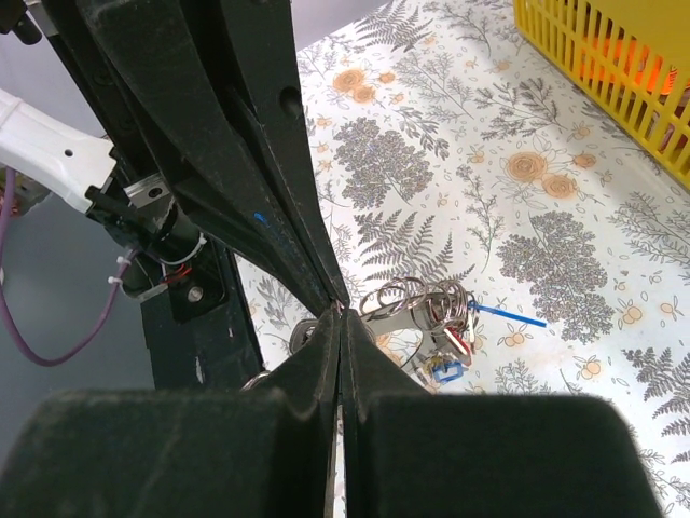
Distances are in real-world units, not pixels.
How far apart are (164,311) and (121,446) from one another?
51.2cm

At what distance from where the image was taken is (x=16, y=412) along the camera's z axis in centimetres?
50.5

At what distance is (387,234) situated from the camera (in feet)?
1.506

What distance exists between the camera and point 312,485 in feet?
0.193

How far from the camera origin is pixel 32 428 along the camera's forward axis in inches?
1.30

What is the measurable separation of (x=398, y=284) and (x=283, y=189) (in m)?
0.297

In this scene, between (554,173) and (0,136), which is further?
(554,173)

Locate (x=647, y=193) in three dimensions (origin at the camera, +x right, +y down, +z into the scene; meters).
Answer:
(0.284, -0.066, 0.394)

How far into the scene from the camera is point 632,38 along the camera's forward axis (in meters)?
0.350

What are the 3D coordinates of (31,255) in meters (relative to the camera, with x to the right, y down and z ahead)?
(-0.471, -0.013, 0.629)

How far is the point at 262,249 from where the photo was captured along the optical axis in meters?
0.172

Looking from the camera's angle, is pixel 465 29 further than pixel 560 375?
Yes

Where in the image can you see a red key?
(458, 340)

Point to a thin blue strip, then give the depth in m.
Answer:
(509,315), 0.381 m

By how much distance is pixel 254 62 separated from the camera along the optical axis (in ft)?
0.405

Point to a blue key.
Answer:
(442,372)

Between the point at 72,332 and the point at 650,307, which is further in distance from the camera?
the point at 72,332

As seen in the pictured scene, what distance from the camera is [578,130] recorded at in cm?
44.7

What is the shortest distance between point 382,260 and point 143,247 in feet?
0.832

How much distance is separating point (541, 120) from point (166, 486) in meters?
0.522
